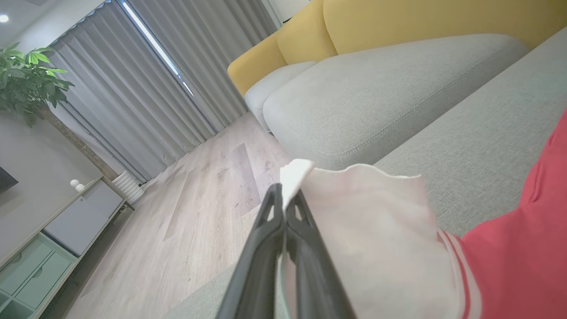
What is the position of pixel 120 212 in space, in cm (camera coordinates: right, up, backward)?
(-187.2, -60.8, -258.4)

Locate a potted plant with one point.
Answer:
(17, 80)

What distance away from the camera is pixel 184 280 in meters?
0.994

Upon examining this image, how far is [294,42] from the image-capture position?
6.347 feet

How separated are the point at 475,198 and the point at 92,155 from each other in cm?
336.8

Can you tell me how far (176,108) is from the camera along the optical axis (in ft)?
10.691

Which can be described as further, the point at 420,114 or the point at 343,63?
the point at 343,63

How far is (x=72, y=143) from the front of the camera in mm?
2490

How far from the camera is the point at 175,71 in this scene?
312.3 cm

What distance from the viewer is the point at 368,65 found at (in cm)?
76.4

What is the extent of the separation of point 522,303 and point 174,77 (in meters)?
3.615

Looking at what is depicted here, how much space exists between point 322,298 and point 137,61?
146.38 inches

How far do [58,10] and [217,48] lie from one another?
1.832 meters

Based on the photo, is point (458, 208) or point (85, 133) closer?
point (458, 208)

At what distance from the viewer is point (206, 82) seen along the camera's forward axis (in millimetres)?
3245

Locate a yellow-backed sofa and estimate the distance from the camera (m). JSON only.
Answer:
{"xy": [407, 20], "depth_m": 0.827}

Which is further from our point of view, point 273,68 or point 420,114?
point 273,68

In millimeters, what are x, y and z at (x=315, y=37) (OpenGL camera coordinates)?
(210, 801, -1549)

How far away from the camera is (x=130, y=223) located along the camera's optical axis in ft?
7.151
